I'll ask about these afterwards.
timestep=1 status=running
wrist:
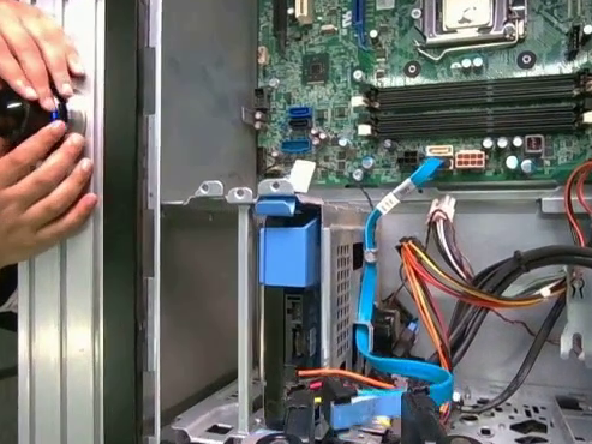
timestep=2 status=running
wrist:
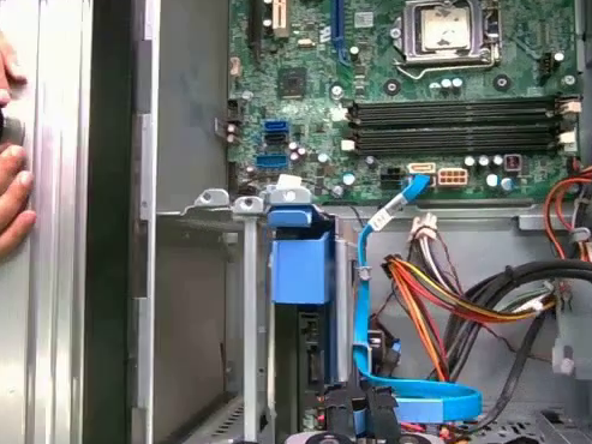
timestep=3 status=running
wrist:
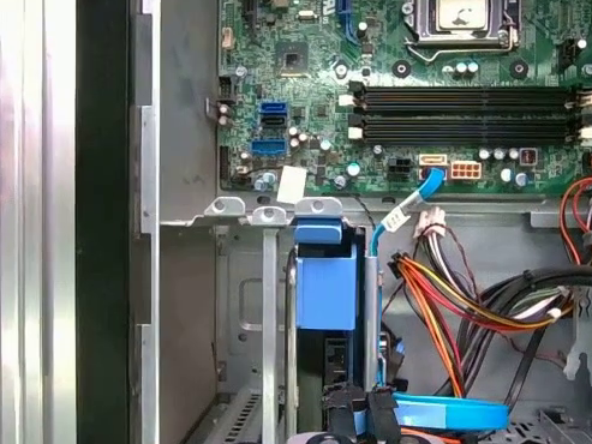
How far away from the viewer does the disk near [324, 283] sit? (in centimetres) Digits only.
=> 18
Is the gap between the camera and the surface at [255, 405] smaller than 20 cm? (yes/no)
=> no
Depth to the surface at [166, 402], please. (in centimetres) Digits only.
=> 23
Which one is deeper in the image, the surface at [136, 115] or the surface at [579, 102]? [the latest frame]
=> surface at [579, 102]
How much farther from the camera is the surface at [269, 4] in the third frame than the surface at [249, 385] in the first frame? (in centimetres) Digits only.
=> 9
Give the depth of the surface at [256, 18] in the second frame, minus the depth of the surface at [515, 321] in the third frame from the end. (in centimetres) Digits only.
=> 5
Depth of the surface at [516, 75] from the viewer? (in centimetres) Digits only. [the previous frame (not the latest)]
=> 33
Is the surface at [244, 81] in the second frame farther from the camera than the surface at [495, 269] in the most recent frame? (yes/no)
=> yes
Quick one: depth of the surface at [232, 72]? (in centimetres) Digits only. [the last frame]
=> 33
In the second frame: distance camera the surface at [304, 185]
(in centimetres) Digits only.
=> 36
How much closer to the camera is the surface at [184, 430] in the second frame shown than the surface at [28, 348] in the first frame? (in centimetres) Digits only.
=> 21
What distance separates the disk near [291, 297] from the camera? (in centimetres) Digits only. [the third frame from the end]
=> 22
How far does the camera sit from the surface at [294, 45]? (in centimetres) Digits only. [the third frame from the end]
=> 37
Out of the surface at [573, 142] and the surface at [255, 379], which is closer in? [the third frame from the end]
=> surface at [255, 379]
